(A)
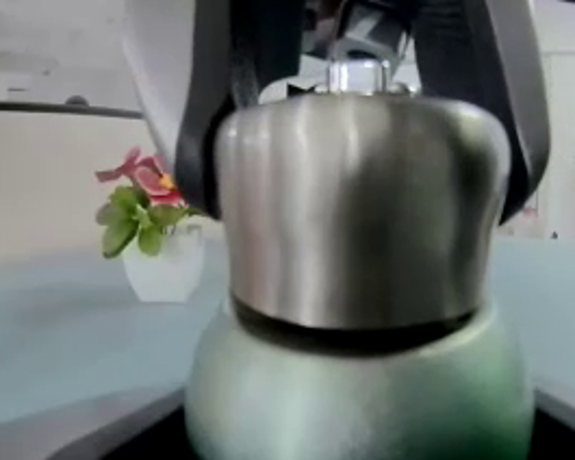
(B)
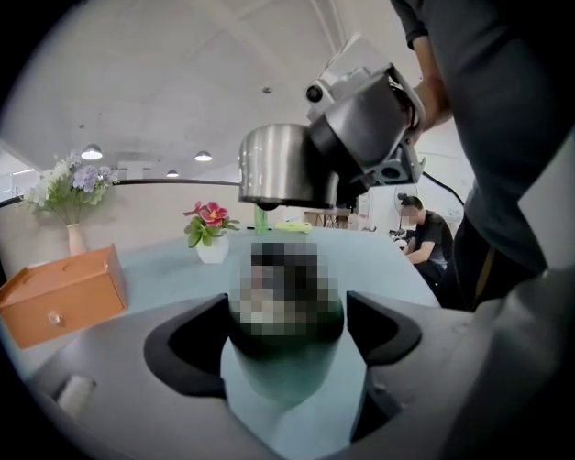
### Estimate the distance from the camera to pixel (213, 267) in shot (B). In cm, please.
Approx. 29.4 cm

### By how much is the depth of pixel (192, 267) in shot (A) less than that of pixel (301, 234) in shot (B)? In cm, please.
26.2 cm

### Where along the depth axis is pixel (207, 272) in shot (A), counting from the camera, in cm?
Approx. 42.6 cm

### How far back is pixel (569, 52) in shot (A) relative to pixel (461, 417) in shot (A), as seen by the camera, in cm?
Approx. 232.7 cm

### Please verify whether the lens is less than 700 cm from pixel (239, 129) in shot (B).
Yes

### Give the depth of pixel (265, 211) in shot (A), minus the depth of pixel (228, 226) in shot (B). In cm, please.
-24.0 cm

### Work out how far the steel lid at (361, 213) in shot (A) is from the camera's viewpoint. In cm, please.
Approx. 5.8 cm

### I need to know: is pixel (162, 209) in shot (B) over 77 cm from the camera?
No

